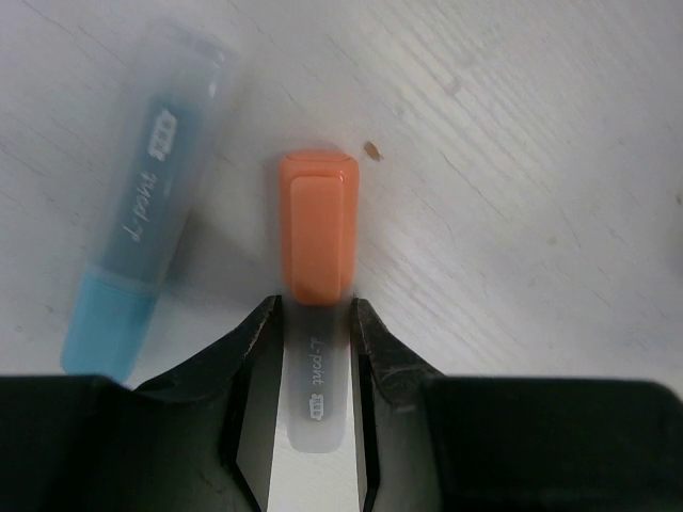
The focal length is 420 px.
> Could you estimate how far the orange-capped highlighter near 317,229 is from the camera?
~12.3 cm.
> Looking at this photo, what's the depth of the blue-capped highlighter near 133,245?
~12.2 cm.
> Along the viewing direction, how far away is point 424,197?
~13.6 cm.
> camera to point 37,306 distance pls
~14.8 cm.
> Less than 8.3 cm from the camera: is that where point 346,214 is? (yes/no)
No.
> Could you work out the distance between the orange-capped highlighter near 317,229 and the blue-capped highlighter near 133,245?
~5.4 cm.
